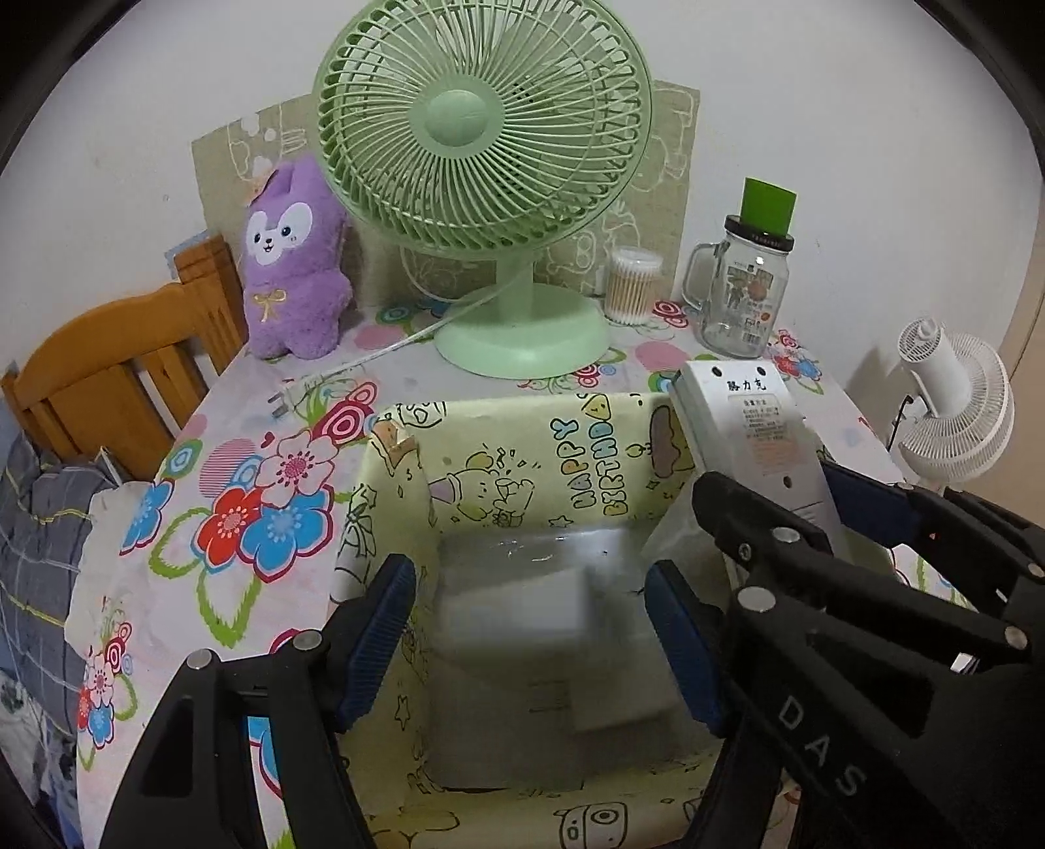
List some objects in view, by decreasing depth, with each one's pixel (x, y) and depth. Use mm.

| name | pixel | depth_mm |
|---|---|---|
| cotton swab container | [634, 275] | 369 |
| glass mason jar mug | [739, 311] | 336 |
| purple plush toy | [296, 292] | 321 |

